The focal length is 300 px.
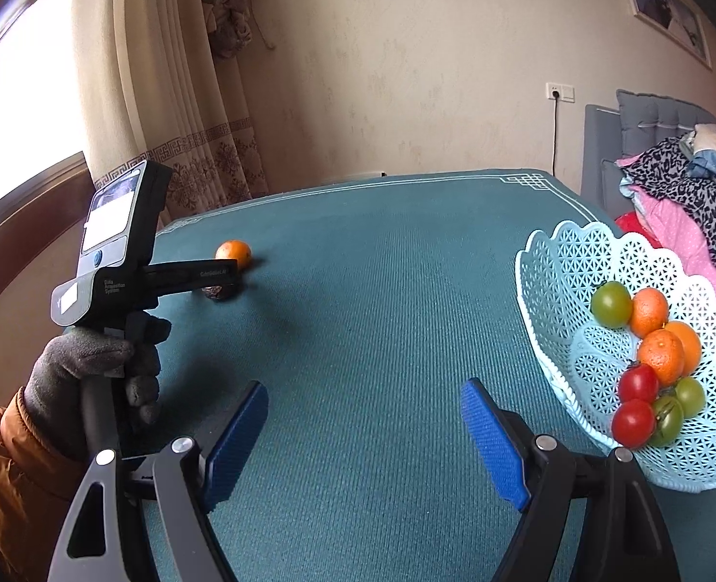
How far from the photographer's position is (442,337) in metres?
0.201

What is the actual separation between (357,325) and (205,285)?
12.0 cm

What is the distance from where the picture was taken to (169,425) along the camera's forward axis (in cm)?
17.2

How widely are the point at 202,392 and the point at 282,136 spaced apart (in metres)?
1.386

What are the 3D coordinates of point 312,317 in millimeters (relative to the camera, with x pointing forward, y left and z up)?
(242, 37, -22)

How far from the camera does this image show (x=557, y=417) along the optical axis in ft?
0.436

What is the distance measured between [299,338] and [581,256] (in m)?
0.234

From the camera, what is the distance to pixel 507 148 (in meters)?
1.215

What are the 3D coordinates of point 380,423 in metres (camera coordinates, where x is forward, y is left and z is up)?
(0.160, -0.013, -0.076)

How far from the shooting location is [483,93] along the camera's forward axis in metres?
1.073

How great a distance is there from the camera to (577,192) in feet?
4.211

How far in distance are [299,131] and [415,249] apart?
4.122 feet

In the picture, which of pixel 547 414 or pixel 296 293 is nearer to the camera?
pixel 547 414

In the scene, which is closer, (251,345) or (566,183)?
(251,345)

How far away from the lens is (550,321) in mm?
164

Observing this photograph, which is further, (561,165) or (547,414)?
(561,165)

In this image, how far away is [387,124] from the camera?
122.4 cm

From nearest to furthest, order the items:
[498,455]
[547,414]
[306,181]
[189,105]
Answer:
1. [498,455]
2. [547,414]
3. [189,105]
4. [306,181]

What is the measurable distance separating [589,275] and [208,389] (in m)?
0.311

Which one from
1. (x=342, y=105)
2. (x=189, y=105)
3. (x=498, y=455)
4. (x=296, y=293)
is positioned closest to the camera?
(x=498, y=455)

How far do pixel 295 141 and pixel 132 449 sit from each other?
56.27 inches

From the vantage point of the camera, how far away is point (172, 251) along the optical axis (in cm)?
40.4

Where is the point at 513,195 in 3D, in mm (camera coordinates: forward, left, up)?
(365, -218, 137)
